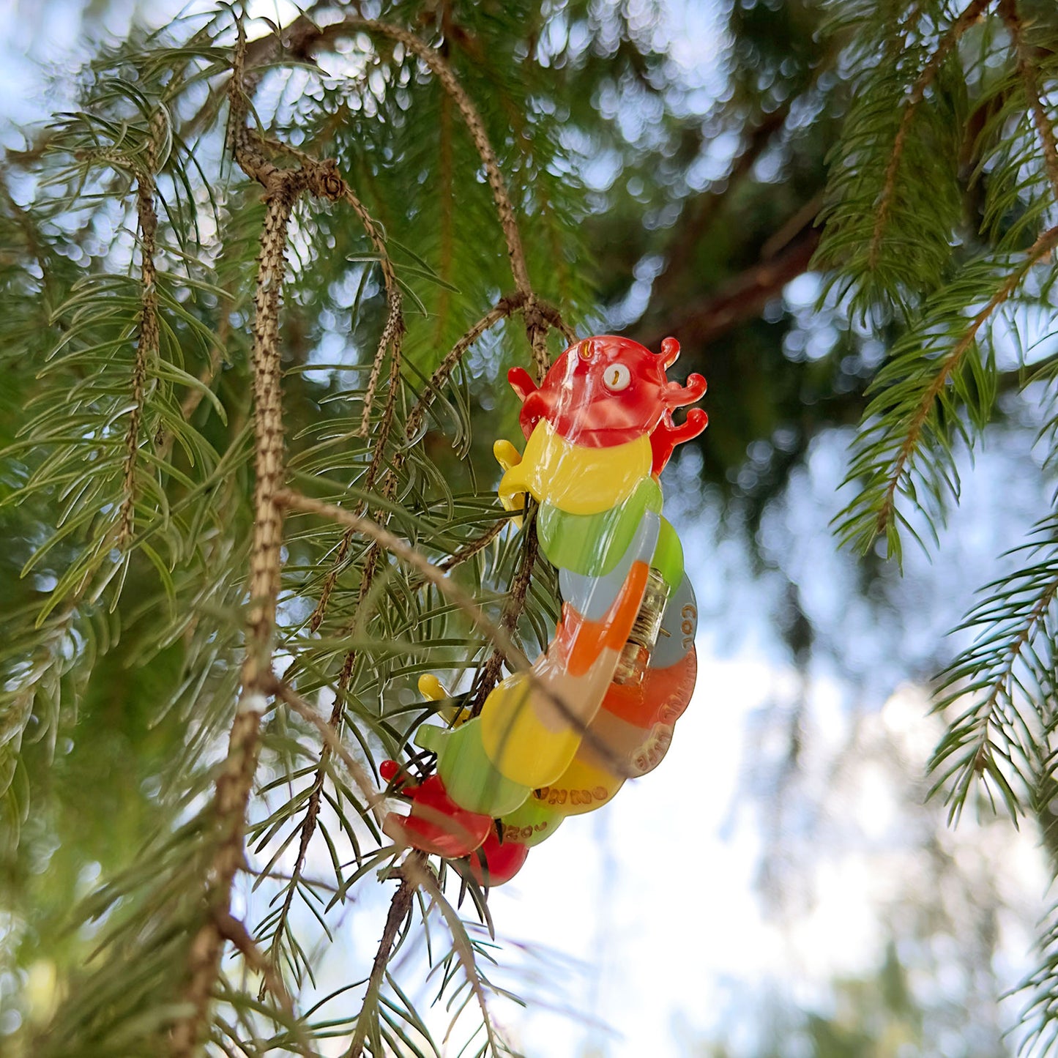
* **longest extent of the gold metal spring:** 1.9cm
* **distance the gold metal spring at [643, 630] to the red caterpillar segment at [611, 396]:** 3.9cm
